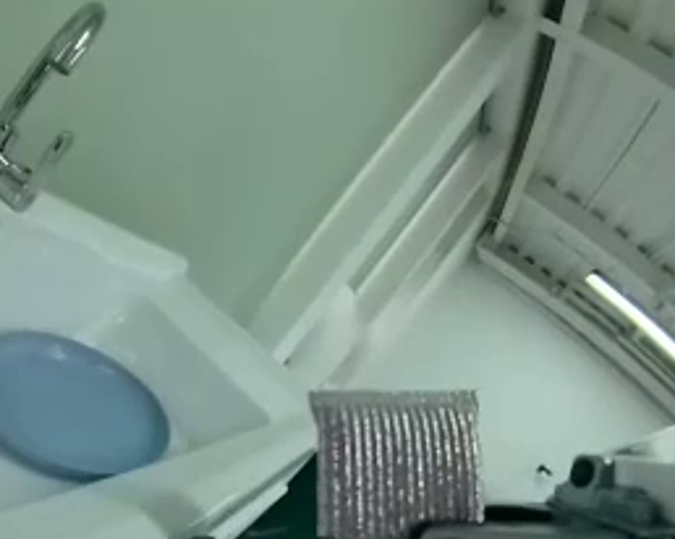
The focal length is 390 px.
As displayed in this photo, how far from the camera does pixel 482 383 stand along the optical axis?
4051 millimetres

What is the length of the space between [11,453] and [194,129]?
0.752 metres

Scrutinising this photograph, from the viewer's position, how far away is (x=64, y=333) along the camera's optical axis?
481 millimetres

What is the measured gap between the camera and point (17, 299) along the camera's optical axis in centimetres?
39.5

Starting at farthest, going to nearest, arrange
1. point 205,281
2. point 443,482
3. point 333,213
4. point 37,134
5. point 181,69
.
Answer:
1. point 333,213
2. point 205,281
3. point 181,69
4. point 37,134
5. point 443,482

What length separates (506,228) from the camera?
3.962 metres

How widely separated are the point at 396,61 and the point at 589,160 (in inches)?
78.62

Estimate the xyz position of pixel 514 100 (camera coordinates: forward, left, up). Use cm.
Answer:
(233.3, -106.7, 103.0)

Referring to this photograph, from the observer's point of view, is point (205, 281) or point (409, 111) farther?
point (409, 111)

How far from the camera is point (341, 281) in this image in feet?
5.576

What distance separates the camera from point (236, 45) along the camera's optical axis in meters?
0.809

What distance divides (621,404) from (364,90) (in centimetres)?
440.2

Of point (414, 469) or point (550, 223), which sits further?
point (550, 223)

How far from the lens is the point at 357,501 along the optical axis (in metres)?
0.157

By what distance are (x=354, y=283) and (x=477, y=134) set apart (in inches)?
52.80

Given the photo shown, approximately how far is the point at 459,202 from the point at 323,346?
1.310 meters

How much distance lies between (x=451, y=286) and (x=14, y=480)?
4.318 m

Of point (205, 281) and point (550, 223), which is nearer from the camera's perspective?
point (205, 281)

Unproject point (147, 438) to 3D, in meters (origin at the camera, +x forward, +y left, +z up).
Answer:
(0.409, 0.227, -0.201)

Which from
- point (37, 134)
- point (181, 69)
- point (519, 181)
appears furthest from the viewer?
point (519, 181)

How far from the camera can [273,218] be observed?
4.363 feet

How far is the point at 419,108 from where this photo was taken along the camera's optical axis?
1.718 metres

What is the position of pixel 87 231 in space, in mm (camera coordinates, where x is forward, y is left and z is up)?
(563, 396, 75)
